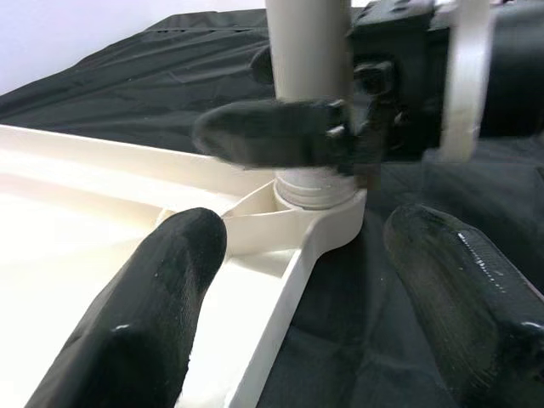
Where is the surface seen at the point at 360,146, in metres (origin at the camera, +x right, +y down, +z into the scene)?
(0.030, -0.020, 0.123)

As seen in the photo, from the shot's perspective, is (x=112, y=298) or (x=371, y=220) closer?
(x=112, y=298)

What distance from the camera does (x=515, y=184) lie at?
0.208 meters

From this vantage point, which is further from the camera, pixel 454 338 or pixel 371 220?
pixel 371 220

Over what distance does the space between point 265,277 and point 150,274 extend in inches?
4.22

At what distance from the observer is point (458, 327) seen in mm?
66

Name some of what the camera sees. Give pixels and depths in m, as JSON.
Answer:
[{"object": "screw collar", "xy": [320, 187], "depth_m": 0.166}]

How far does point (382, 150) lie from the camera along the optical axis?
0.123 meters

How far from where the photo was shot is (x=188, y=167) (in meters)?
0.214

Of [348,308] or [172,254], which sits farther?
[348,308]

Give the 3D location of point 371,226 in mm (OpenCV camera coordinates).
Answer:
(55, 14, 201)

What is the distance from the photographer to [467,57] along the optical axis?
3.90 inches

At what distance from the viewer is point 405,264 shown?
0.088 metres

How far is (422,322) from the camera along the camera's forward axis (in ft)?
0.260

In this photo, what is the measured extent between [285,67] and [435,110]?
0.211 ft

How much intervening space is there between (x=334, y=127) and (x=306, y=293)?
9.1 centimetres

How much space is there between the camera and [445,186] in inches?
8.51

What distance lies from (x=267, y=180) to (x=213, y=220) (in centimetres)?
10.4
